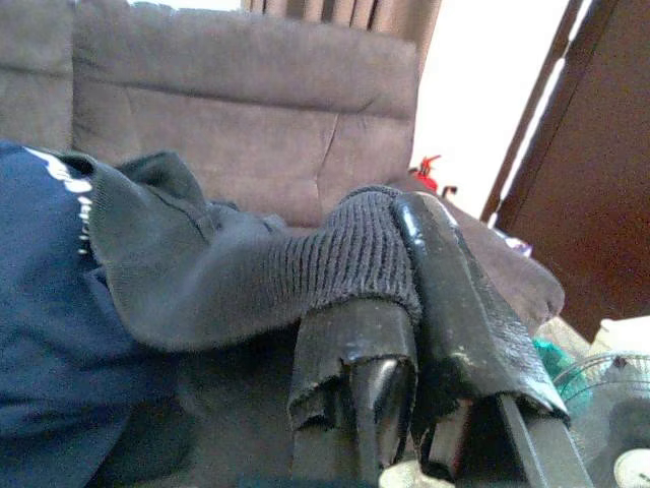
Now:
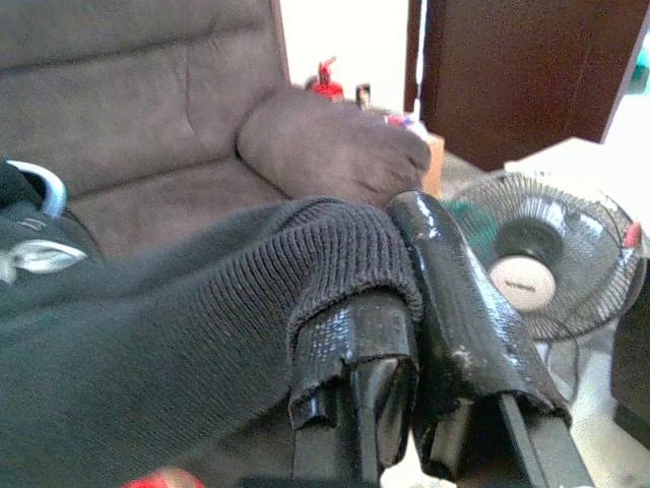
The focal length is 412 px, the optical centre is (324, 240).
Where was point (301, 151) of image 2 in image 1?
hidden
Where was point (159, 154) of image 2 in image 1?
[282, 205]
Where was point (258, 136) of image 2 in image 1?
hidden
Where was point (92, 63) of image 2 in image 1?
[255, 108]
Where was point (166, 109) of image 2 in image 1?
[302, 166]
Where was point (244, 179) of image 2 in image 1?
hidden
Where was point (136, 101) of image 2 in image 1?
[280, 151]
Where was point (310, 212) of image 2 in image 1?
moved
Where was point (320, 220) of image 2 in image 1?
moved
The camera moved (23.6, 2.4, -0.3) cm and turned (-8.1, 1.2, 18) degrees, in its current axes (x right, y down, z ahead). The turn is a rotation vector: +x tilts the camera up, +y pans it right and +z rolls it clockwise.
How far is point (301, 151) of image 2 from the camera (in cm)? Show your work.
Same point in image 1: hidden, so can't triangulate
Depth ≈ 89.2 cm
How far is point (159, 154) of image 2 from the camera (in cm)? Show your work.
Same point in image 1: (282, 205)
Lens distortion: small
With the camera's turn undone = (282, 205) rotated by (8.1, -1.2, -18) degrees = (254, 163)
Disparity in x = 254 − 159 = 95 px
Pixels from centre = 254 − 324 = -70 px
Depth = (focal length × move right − pixels from centre × move ahead) ÷ disparity = (412 × 23.6 − (-70) × (-0.3)) ÷ 95 = (9723.2 − 21) ÷ 95 = 9702.2 ÷ 95 = 102.1 cm
